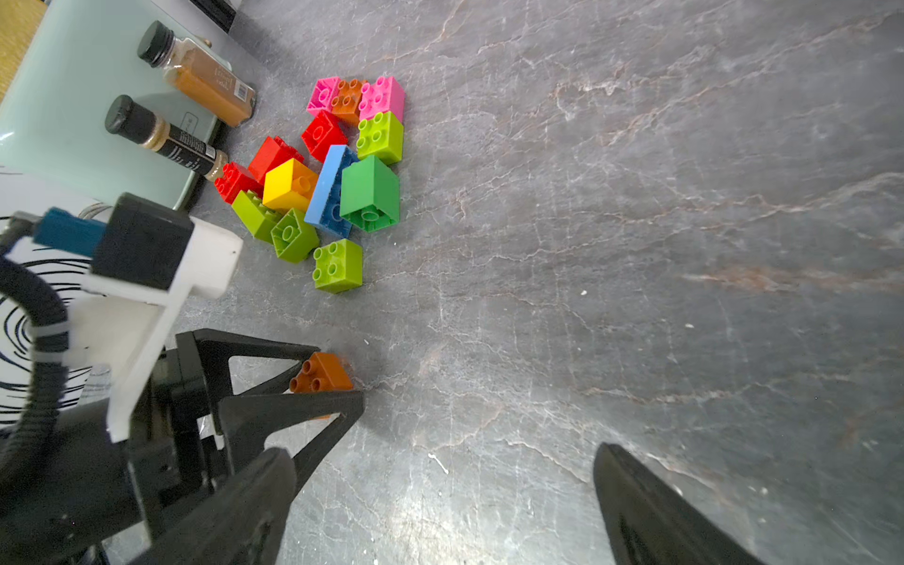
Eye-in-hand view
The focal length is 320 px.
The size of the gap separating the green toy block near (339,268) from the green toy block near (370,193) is 1.3cm.
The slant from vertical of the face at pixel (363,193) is 89 deg.
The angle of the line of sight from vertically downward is 31 deg.
